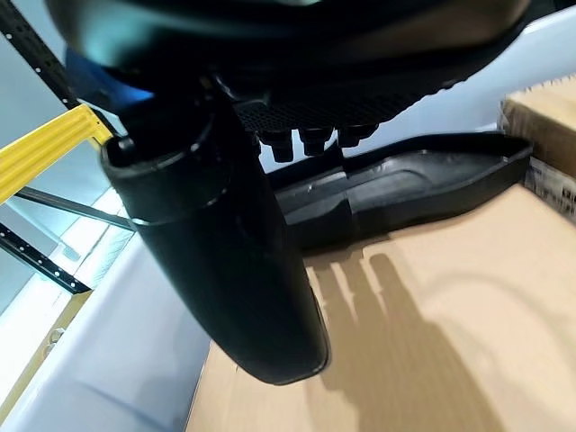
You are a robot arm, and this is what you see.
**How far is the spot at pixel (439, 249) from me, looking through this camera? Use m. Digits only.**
0.212

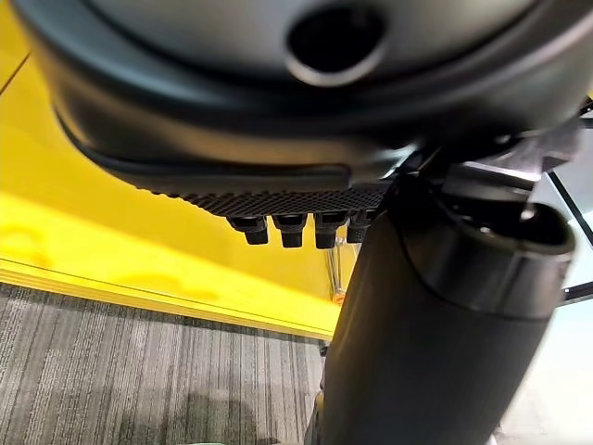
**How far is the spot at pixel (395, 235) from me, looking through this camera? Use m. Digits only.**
0.061

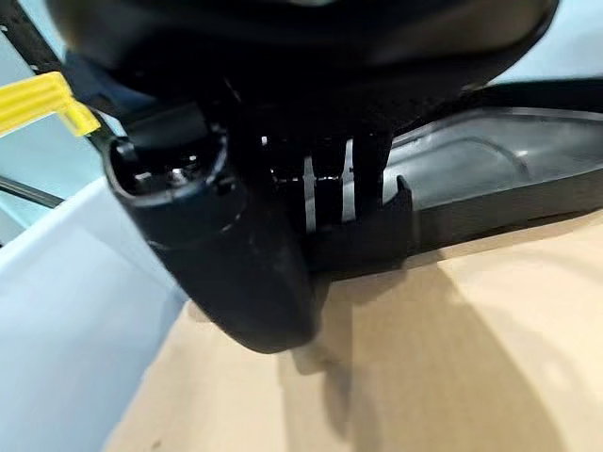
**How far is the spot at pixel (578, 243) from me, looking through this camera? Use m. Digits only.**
0.120

